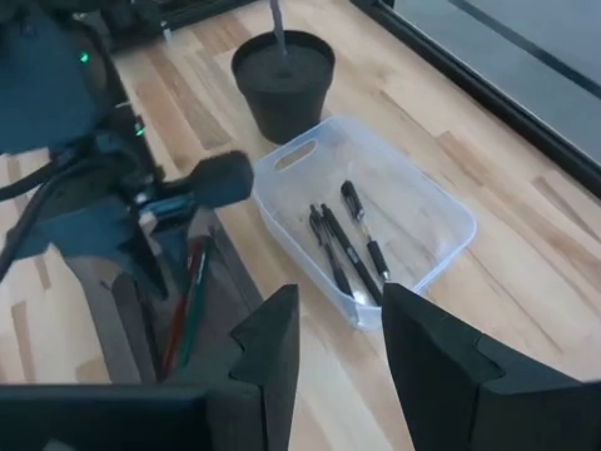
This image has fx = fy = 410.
### How far does the hand have to reach forward to get level with the black pen seen at (329, 217)?
33.5 cm

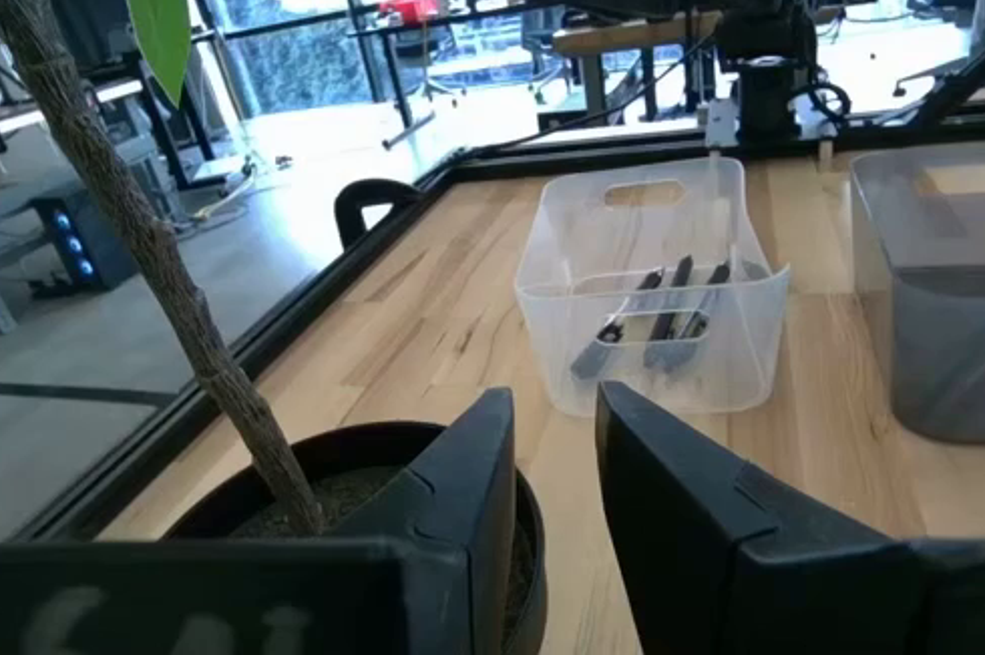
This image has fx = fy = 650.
### How far does the hand have to reach forward to get level with the black pen seen at (585, 366)?
22.4 cm

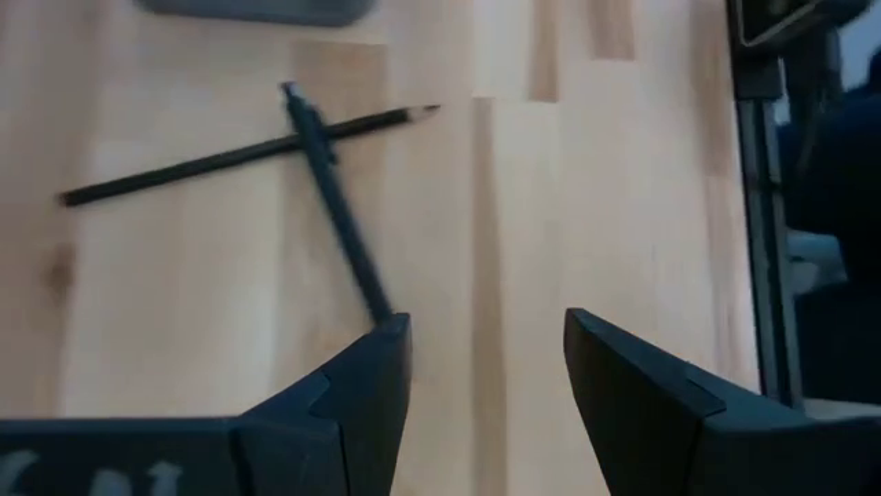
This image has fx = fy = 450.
### How far does the hand have to reach forward to get level with the dark stick seen at (368, 124)?
13.9 cm

